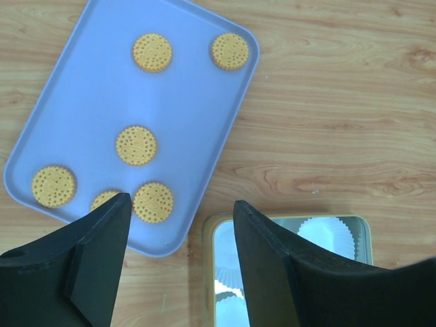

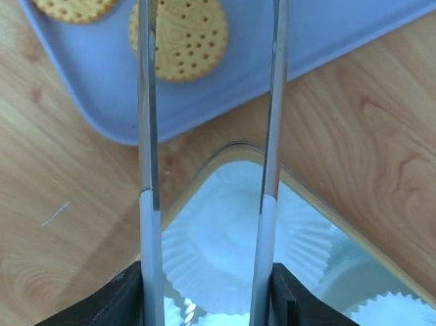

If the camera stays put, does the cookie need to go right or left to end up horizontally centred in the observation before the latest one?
right
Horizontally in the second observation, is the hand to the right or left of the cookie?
right
